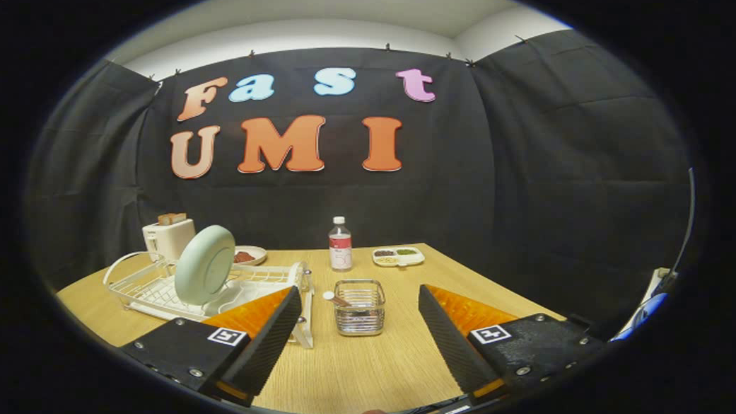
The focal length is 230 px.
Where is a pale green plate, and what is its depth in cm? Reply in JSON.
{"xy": [204, 264], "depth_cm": 30.8}
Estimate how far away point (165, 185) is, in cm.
81.3
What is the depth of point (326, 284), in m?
0.55
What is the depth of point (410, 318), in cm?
37.0
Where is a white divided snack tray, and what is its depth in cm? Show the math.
Position in the image: (397, 256)
Edge pixels: (372, 256), (423, 256)
Span in pixels = 423 - 372 = 51 px
True span ≈ 16.2 cm
Depth = focal length * true span / span in pixels = 230 * 16.2 / 51 = 73.1 cm
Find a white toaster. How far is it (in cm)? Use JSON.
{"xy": [169, 238], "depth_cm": 56.0}
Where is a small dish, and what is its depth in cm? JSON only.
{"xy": [249, 255], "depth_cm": 73.9}
